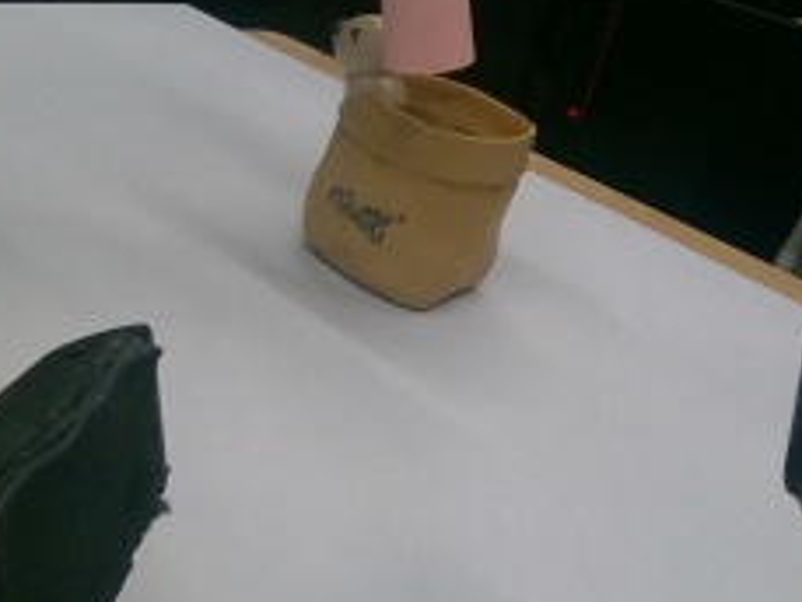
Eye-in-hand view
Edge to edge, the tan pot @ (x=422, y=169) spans 75 millimeters.
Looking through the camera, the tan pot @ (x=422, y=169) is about 284 millimeters away.
